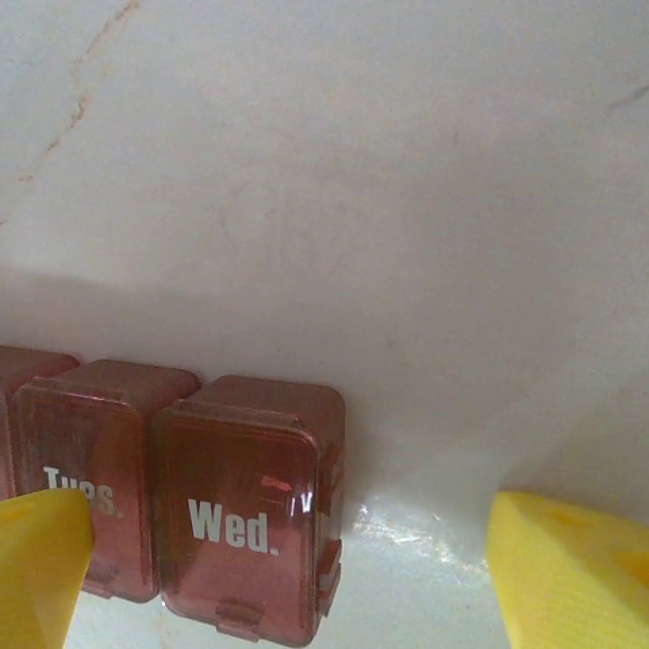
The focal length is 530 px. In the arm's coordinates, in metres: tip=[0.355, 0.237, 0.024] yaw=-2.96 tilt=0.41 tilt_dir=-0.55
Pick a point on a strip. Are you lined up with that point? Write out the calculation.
Strip: at (244, 500)
Spot straight below the gripper: (288, 514)
Gap right in the image ≈ -0.003 m
Gap up in the image ≈ 0.010 m
Image right, in the arm's axes = (cos(yaw), sin(yaw)) = (cos(-2.96), sin(-2.96)) = (-0.984, -0.181)
Image up, in the arm's axes = (-sin(yaw), cos(yaw)) = (0.181, -0.984)
Move = gap right × image right + gap up × image up = -0.003 × (-0.984, -0.181) + 0.010 × (0.181, -0.984) = (0.005, -0.009) m
Target = tip + move = (0.355, 0.237) + (0.005, -0.009) = (0.360, 0.228) m
Length of the move = √(0.005² + (-0.009)²) = 0.010 m
Lined up (within 0.02 m)? 0.010 < 0.02, so yes
